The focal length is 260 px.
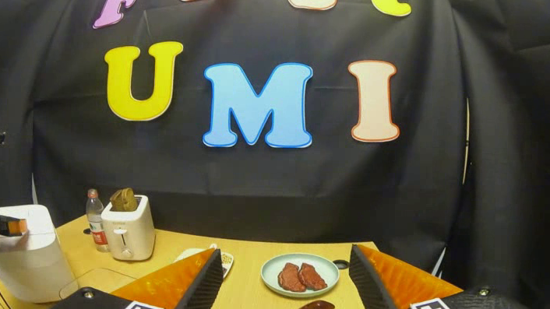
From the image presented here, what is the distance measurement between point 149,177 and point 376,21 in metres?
1.042

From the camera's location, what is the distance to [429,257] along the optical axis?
2.380ft

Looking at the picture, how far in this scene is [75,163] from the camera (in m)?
0.805

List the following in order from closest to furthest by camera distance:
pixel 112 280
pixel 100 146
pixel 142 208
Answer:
pixel 112 280 < pixel 142 208 < pixel 100 146

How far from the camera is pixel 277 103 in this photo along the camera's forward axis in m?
0.781

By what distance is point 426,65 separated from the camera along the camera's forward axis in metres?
0.724

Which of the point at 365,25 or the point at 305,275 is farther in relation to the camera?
the point at 365,25

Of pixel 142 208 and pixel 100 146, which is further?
pixel 100 146

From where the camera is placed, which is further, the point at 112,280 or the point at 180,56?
the point at 180,56

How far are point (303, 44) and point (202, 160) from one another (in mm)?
552

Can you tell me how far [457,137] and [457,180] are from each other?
6.75 inches

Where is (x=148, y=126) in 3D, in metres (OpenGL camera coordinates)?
(-0.450, 0.108, -0.808)

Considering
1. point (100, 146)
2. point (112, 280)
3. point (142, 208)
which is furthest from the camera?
point (100, 146)

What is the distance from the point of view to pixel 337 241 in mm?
787

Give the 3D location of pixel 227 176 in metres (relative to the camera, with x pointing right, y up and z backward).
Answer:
(-0.153, -0.081, -0.804)

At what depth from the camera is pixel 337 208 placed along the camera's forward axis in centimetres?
77.9

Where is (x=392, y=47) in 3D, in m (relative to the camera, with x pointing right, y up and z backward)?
(0.407, 0.420, -0.736)

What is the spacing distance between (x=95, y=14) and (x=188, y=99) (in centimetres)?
73.3

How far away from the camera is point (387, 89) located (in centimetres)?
74.5

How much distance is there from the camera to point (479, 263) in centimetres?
50.5

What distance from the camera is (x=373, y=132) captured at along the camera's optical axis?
75.7 cm

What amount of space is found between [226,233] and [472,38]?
122.0cm

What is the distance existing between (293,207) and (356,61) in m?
0.585
